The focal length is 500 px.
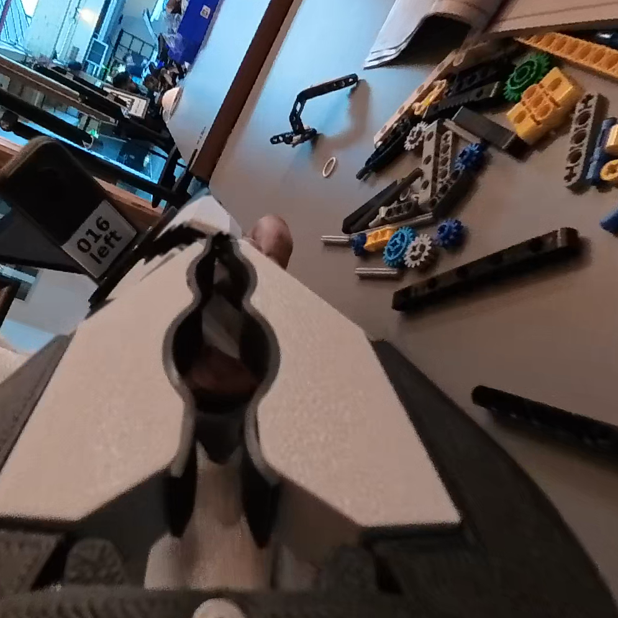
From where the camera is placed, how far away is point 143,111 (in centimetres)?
272.4

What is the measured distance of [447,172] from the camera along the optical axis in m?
0.262

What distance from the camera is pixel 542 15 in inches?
9.09

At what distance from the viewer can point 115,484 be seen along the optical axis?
0.065 meters

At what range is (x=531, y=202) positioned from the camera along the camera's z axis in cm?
21.3

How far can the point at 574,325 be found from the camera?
0.180m

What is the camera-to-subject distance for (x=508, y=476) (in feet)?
0.252

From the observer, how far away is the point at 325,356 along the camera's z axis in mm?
92

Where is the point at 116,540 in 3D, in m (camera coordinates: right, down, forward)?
(-0.027, 0.031, 0.065)

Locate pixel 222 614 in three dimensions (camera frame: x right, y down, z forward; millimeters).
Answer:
(-10, 32, 53)

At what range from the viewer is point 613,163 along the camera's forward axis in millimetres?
185

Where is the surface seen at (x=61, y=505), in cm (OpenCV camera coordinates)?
(-3.3, 2.6, 6.2)
